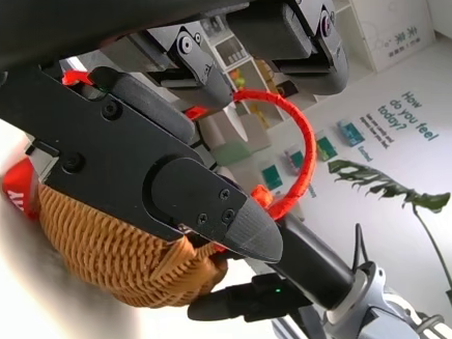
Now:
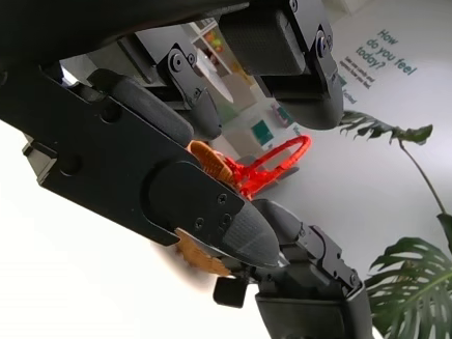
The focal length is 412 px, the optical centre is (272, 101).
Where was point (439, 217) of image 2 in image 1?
[448, 293]
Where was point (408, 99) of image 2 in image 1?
[427, 165]
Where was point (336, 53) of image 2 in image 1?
[357, 108]
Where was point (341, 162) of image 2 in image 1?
[349, 220]
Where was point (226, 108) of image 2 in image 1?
[240, 147]
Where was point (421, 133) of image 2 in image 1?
[437, 200]
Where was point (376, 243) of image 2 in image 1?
hidden
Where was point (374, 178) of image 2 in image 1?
[382, 243]
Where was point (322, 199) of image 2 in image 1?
hidden
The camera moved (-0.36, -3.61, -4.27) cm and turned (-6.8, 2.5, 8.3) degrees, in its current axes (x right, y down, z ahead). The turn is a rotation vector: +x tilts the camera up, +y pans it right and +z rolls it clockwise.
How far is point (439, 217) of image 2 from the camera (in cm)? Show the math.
Same point in image 1: (448, 293)
Lens distortion: small
Without the rotation = (448, 293) rotated by (6.8, -2.5, -8.3) degrees = (441, 210)
Disparity in y = 210 − 217 = -7 px, too small to triangulate
Depth ≈ 159.7 cm
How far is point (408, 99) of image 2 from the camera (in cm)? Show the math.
Same point in image 1: (427, 165)
Lens distortion: small
Without the rotation = (427, 165) rotated by (6.8, -2.5, -8.3) degrees = (410, 94)
Disparity in y = 94 − 99 = -5 px, too small to triangulate
Depth ≈ 325.2 cm
